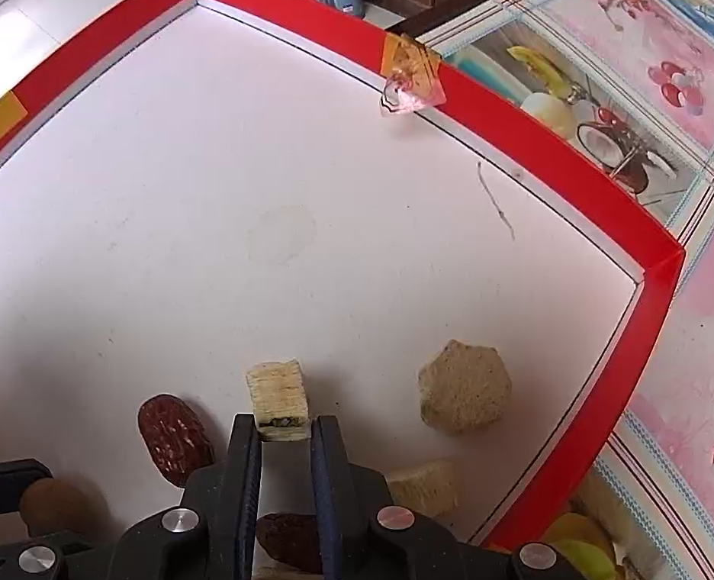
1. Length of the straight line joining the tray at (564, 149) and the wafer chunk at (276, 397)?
Around 12.3 centimeters.
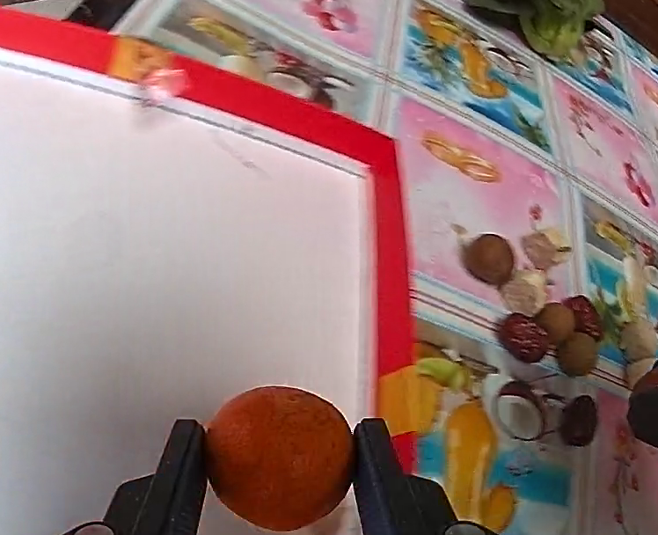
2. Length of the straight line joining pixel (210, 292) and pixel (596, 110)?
Around 41.6 centimeters.
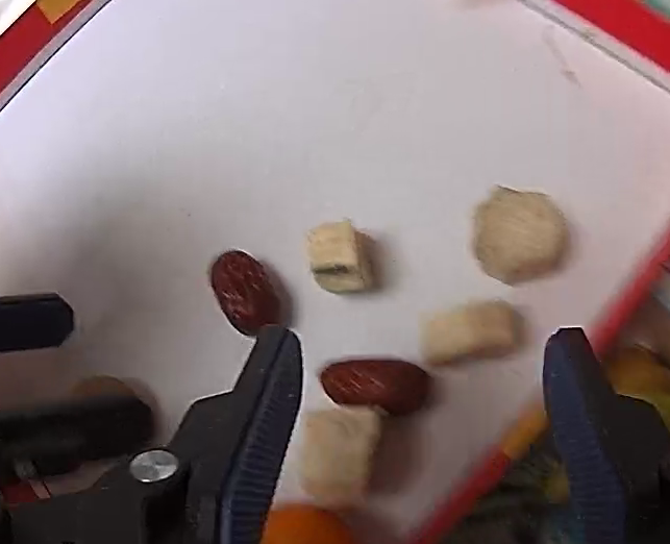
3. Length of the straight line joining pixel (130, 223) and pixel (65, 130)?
Around 6.3 centimeters.
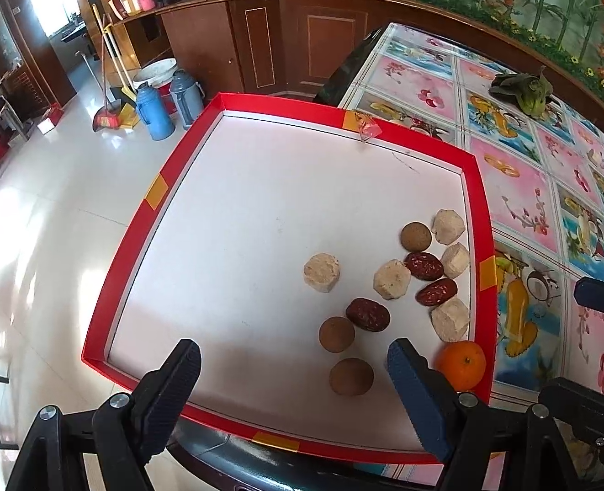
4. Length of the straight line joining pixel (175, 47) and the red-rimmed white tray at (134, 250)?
Around 156.3 centimeters.
